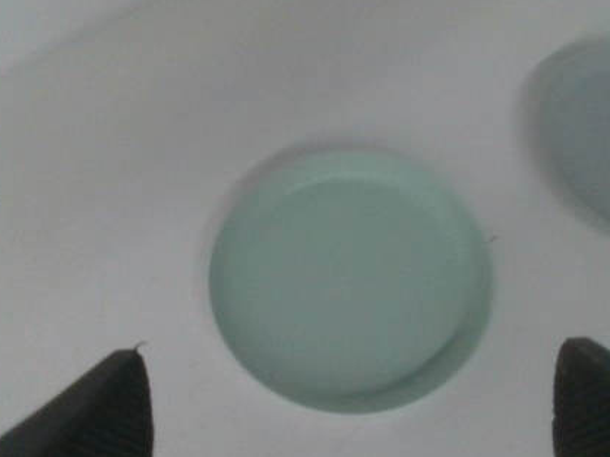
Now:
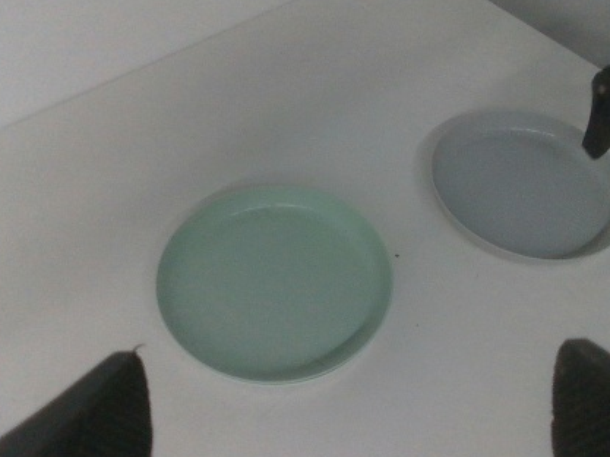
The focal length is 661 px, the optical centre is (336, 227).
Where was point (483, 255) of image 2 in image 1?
[600, 238]
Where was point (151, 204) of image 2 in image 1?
[196, 173]
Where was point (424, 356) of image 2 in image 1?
[532, 370]
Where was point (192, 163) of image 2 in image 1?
[242, 119]
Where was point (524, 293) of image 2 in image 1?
out of view
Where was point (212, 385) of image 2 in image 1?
[279, 407]
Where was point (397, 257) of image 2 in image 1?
[494, 240]
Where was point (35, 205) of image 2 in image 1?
[62, 175]
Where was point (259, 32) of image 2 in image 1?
out of view
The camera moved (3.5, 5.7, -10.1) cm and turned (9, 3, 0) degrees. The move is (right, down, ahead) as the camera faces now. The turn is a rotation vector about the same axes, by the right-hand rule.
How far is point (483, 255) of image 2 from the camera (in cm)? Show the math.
Same point in image 1: (600, 238)
Lens distortion: small
Without the rotation = (600, 238) rotated by (-9, -3, 0) degrees = (564, 342)
Disparity in y = 342 - 255 = 87 px
Pixels from centre = 342 - 227 = 115 px
Depth = (focal length × move down - pixels from centre × move ahead) / disparity = (661 × 5.7 - 115 × (-10.1)) / 87 = (3767.7 - (-1161.5)) / 87 = 4929.2 / 87 = 56.7 cm
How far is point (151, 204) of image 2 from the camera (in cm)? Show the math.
Same point in image 1: (196, 173)
Lens distortion: small
Without the rotation = (196, 173) rotated by (-9, -3, 0) degrees = (159, 277)
Disparity in y = 277 - 204 = 73 px
Pixels from centre = 277 - 227 = 50 px
Depth = (focal length × move down - pixels from centre × move ahead) / disparity = (661 × 5.7 - 50 × (-10.1)) / 73 = (3767.7 - (-505)) / 73 = 4272.7 / 73 = 58.5 cm
